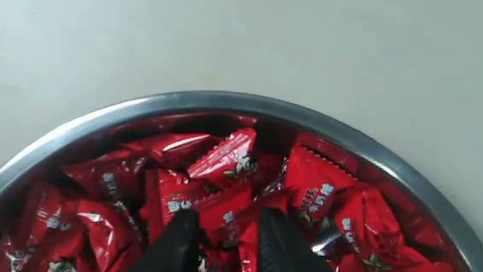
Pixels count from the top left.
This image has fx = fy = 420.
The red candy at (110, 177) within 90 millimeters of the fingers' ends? yep
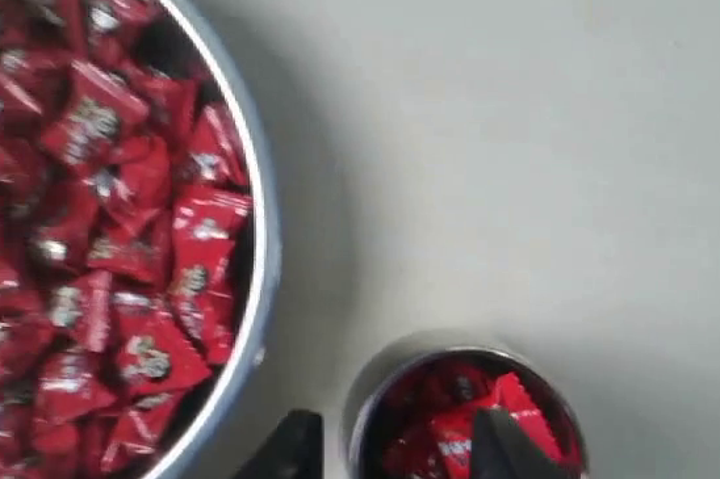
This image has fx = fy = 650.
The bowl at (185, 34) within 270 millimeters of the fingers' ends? yep
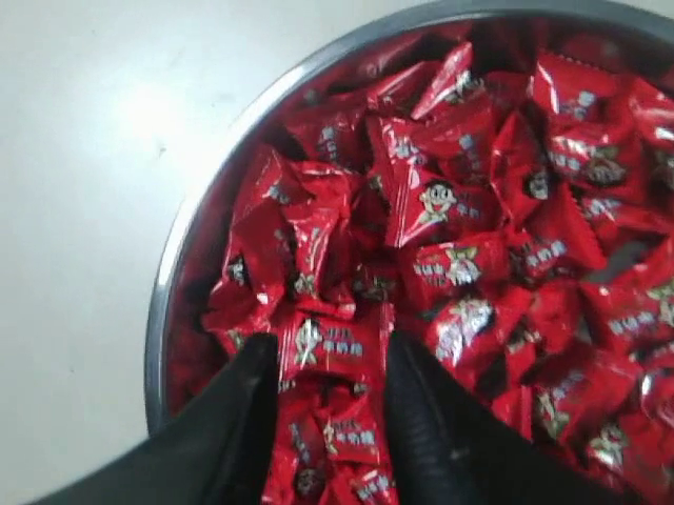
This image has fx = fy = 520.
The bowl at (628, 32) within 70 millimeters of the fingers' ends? nope
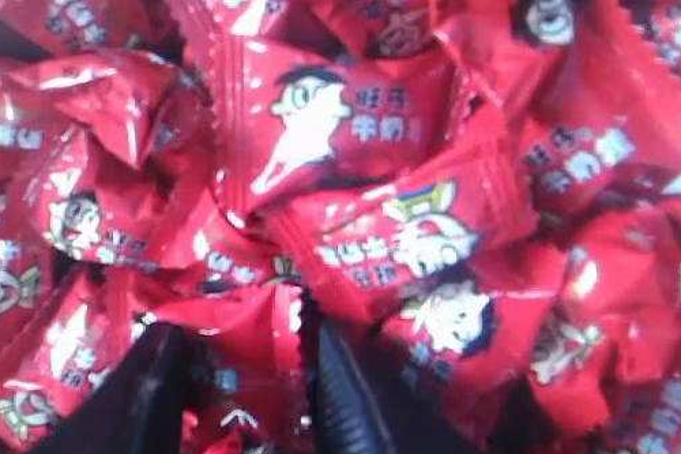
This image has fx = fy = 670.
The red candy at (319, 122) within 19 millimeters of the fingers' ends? nope
